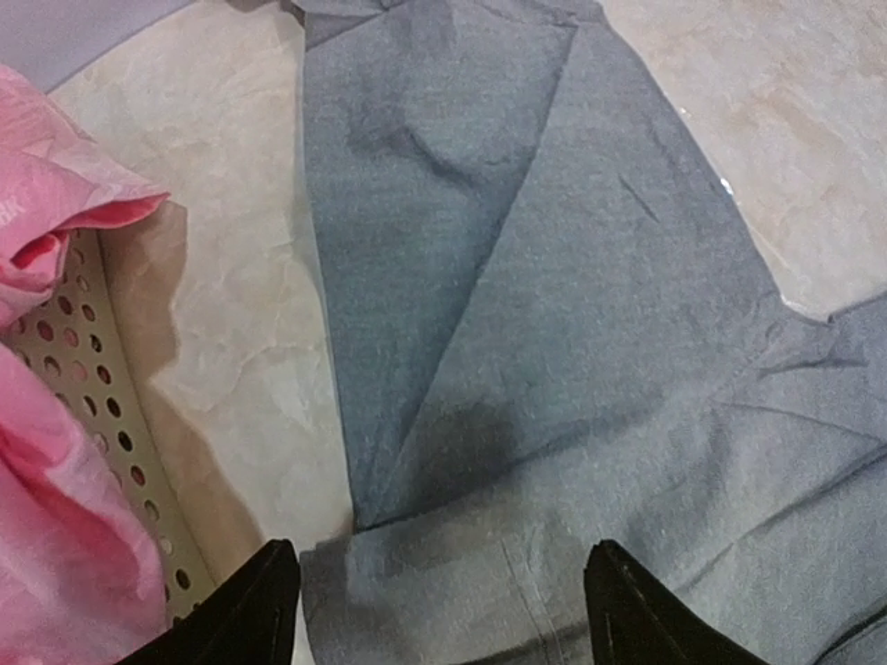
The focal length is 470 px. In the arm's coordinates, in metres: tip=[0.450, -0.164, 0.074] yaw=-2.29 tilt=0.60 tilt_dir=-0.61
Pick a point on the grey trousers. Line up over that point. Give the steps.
Grey trousers: pixel (577, 366)
Where the gripper would land: (456, 501)
Gap right in the picture ≈ 0.045 m
Gap up in the picture ≈ 0.050 m
Picture right, in the arm's axes = (cos(yaw), sin(yaw)) = (cos(-2.29), sin(-2.29)) = (-0.659, -0.752)
Picture up, in the arm's axes = (-sin(yaw), cos(yaw)) = (0.752, -0.659)
Move = gap right · picture right + gap up · picture up = 0.045 · (-0.659, -0.752) + 0.050 · (0.752, -0.659) = (0.008, -0.067) m
New position = tip + move = (0.450, -0.164) + (0.008, -0.067) = (0.458, -0.231) m
Length of the move = √(0.008² + (-0.067)²) = 0.067 m
Lined up before the move (within 0.02 m)? 0.067 ≥ 0.02, so no
